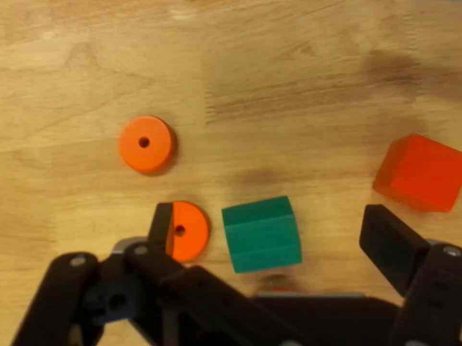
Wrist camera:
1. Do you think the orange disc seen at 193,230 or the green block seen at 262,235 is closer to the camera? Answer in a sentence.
Between the orange disc seen at 193,230 and the green block seen at 262,235, the lens is nearest to the green block.
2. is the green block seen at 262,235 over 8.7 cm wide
no
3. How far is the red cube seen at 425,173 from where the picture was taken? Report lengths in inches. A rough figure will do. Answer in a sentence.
The red cube seen at 425,173 has a depth from the camera of 7 in.
